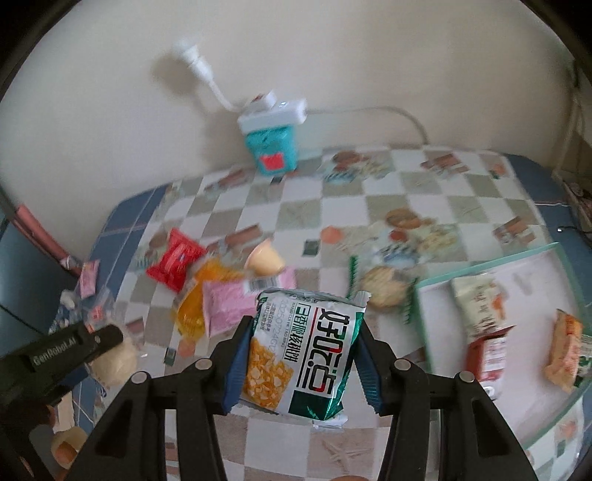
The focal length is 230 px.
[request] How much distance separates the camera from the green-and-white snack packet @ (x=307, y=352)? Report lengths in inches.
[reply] I'd estimate 3.7 in.
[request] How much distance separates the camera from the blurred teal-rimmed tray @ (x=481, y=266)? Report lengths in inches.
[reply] I'd estimate 7.9 in.
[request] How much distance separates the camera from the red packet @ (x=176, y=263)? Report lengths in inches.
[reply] I'd estimate 11.3 in.
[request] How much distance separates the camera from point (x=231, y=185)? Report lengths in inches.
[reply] I'd estimate 16.4 in.
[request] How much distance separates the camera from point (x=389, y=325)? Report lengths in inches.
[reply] I'd estimate 8.6 in.
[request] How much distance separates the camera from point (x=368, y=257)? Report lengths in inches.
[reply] I'd estimate 10.6 in.
